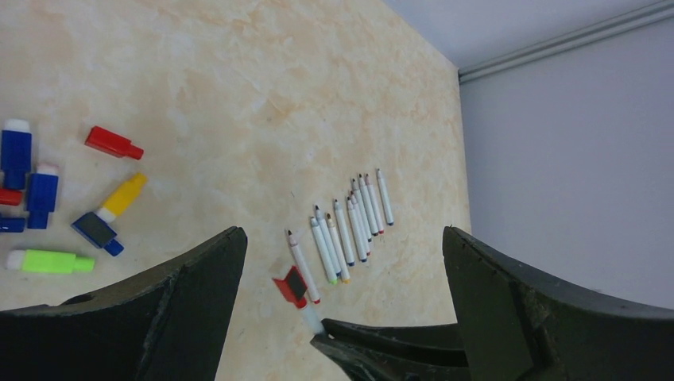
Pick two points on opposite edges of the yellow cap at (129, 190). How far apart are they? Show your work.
True size ~ 3.3 cm
Edges: (109, 211), (144, 176)
Apparent size = sqrt((144 - 109)**2 + (211 - 176)**2) = 49 px
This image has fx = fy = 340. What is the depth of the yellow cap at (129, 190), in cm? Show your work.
Distance from the camera = focal length * true size / apparent size = 340 * 3.3 / 49 = 22.9 cm
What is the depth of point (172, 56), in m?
0.286
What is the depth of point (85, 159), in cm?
23.2
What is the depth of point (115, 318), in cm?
6.4
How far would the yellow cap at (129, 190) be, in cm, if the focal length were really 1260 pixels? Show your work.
Distance from the camera = focal length * true size / apparent size = 1260 * 3.3 / 49 = 84.9 cm
